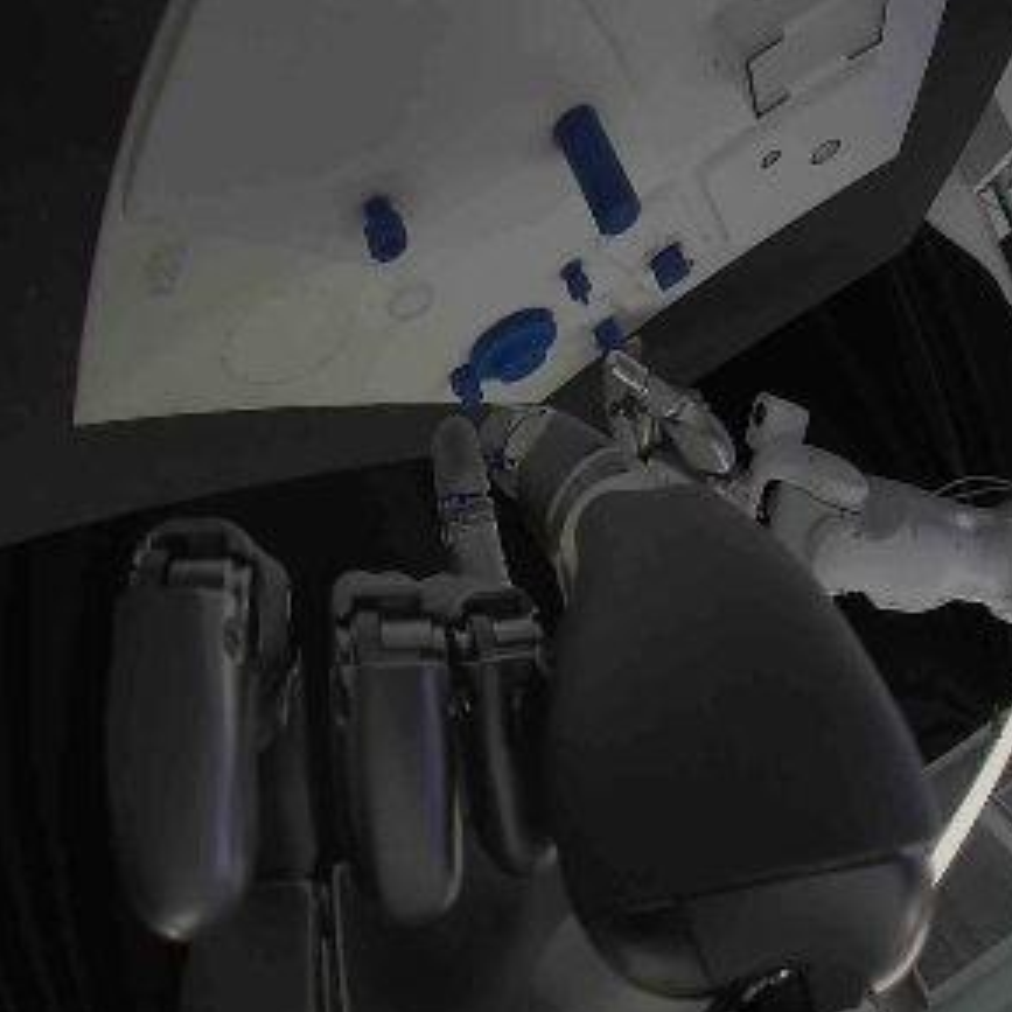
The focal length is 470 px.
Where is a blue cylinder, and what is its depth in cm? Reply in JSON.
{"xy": [611, 197], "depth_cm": 14.0}
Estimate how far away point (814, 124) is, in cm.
20.9
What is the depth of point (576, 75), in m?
0.128
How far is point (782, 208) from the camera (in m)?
0.305
